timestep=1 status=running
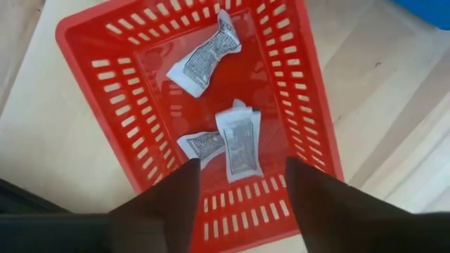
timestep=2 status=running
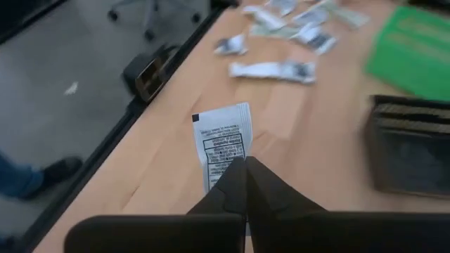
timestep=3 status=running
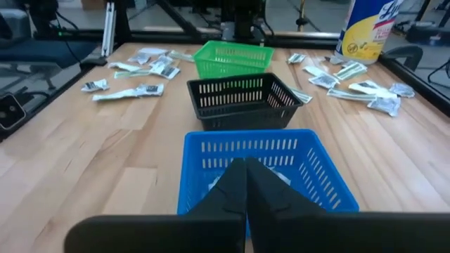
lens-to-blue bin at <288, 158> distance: 11.4 inches.
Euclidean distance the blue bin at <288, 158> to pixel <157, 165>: 6.7 inches.
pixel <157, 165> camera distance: 11.9 inches.
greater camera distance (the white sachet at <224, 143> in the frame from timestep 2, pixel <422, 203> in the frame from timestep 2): Pixel <422, 203> in the frame from timestep 2.
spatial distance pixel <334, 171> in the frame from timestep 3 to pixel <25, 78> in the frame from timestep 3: 74.8 inches.
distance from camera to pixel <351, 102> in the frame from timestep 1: 6.9 inches.
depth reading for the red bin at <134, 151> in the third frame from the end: 5.5 inches.
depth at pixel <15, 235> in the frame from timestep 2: 9.2 inches.
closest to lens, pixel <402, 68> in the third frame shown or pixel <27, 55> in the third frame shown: Pixel <402, 68> in the third frame shown.
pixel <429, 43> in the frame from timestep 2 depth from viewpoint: 14.1 inches.
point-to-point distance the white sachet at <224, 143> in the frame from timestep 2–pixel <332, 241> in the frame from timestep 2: 2.9 inches.
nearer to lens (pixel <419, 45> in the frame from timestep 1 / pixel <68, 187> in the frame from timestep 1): Pixel <419, 45> in the frame from timestep 1.
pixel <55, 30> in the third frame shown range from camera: 27.4 inches.
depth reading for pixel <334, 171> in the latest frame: 8.7 inches.
